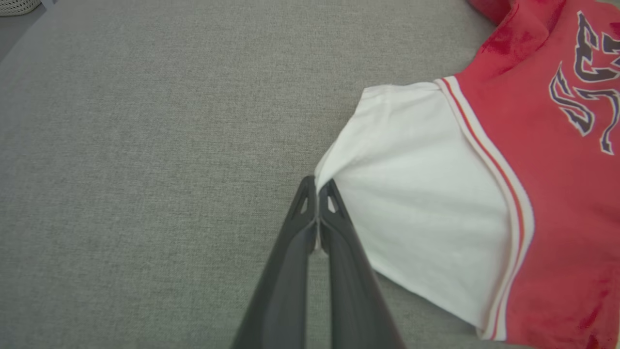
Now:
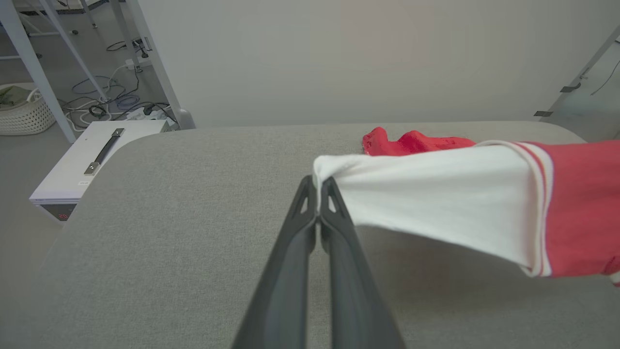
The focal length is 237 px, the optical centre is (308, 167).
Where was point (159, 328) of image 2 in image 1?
[68, 247]
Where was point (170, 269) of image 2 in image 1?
[99, 150]
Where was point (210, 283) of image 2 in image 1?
[165, 179]
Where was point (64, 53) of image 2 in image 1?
out of view
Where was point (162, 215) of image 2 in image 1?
[101, 67]
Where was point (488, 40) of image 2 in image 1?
out of view
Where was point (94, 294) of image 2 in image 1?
out of view
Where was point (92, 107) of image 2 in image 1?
out of view
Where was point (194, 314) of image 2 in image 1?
[131, 230]
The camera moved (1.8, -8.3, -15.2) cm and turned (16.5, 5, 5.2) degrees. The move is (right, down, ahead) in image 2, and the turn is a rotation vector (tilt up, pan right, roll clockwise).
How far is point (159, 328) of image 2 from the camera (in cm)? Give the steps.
Same point in image 1: (68, 247)
Lens distortion: too large to triangulate
Depth by eye ≈ 25.1 cm
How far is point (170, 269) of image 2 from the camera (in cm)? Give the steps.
Same point in image 1: (99, 150)
Lens distortion: too large to triangulate
Depth by eye ≈ 29.2 cm
